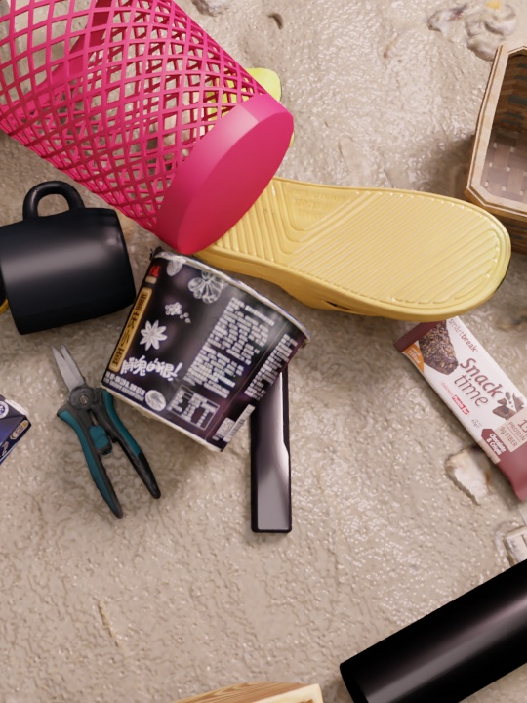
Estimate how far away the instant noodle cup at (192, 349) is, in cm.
66.2
